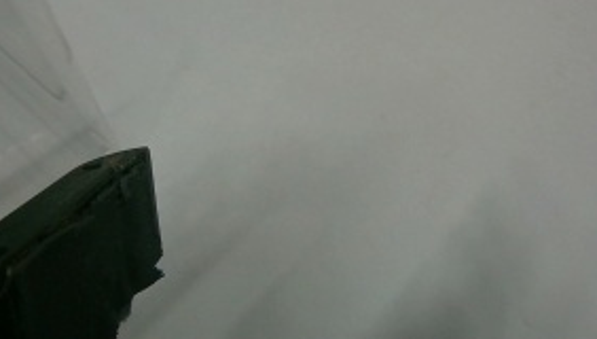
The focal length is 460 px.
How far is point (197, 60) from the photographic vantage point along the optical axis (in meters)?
0.17

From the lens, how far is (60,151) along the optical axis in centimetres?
15.2

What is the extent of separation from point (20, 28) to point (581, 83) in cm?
22.0

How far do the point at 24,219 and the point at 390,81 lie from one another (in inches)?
5.31

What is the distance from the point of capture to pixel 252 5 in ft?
0.63

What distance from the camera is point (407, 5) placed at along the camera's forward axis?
0.20 m

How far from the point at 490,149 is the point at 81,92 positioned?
0.14m

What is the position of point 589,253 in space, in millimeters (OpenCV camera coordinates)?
(94, 27, 141)

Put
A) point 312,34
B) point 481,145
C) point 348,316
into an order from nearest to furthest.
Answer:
1. point 348,316
2. point 481,145
3. point 312,34

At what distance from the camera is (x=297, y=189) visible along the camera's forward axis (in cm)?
14.9

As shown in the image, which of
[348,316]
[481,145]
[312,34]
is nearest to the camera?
[348,316]

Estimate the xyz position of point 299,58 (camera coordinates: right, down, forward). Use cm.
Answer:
(0.1, -4.3, 17.7)

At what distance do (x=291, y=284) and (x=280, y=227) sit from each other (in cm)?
1.8

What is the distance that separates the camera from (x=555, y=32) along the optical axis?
7.57 inches

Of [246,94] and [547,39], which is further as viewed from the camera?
[547,39]

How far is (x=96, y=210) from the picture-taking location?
0.07 meters

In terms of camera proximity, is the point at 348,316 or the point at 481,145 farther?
the point at 481,145

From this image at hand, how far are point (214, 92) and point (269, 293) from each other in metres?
0.07

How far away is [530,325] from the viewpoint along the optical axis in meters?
0.13

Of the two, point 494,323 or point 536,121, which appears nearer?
point 494,323

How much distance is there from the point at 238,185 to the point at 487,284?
8.3cm

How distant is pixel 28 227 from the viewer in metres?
0.07

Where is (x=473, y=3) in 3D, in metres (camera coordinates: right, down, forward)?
(0.079, -0.076, 0.199)
